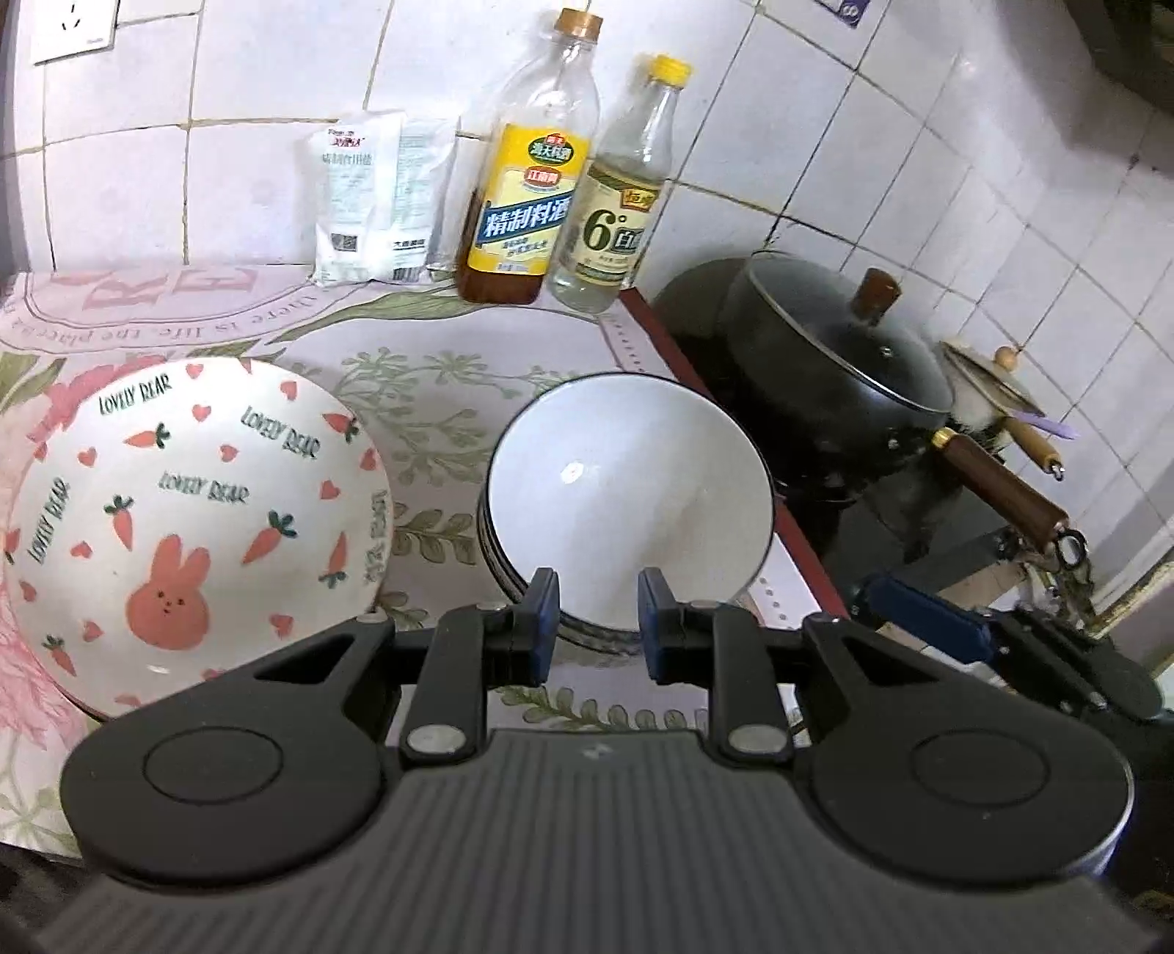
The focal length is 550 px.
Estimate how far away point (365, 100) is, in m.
0.344
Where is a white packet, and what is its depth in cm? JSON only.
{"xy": [381, 170], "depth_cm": 36.8}
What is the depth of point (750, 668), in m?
0.078
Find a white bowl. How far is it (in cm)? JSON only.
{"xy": [613, 475], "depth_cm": 25.9}
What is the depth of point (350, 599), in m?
0.206
